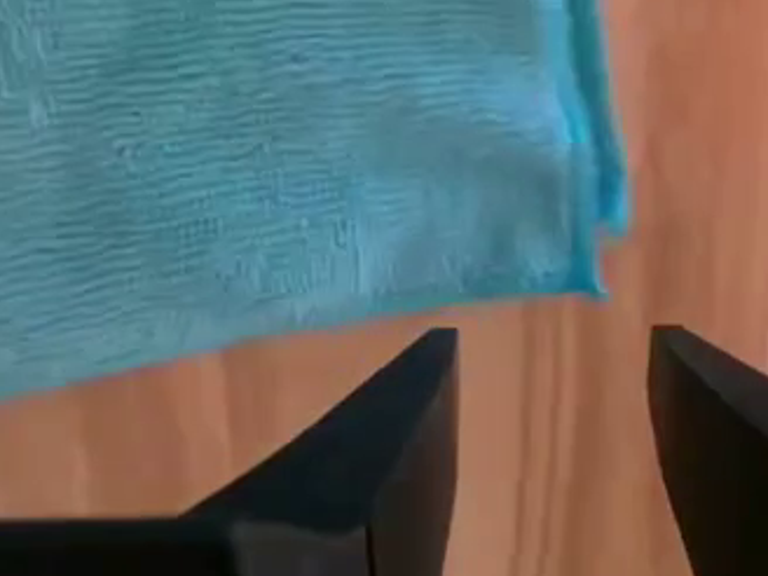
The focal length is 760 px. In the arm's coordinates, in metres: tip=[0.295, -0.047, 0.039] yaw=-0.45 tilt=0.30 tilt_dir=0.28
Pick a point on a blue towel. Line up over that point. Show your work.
Blue towel: at (167, 90)
Spot straight below the gripper: (484, 281)
Error right in the picture ≈ -0.059 m
Error up in the picture ≈ 0.038 m
Picture right, in the arm's axes = (cos(yaw), sin(yaw)) = (cos(-0.45), sin(-0.45)) = (0.900, -0.435)
Picture up, in the arm's axes = (-sin(yaw), cos(yaw)) = (0.435, 0.900)
Move = error right × picture right + error up × picture up = -0.059 × (0.900, -0.435) + 0.038 × (0.435, 0.900) = (-0.037, 0.060) m
Goal = tip + move = (0.295, -0.047) + (-0.037, 0.060) = (0.258, 0.013) m
Length of the move = √((-0.037)² + 0.060²) = 0.070 m
Lined up before the move (within 0.02 m)? 0.070 ≥ 0.02, so no
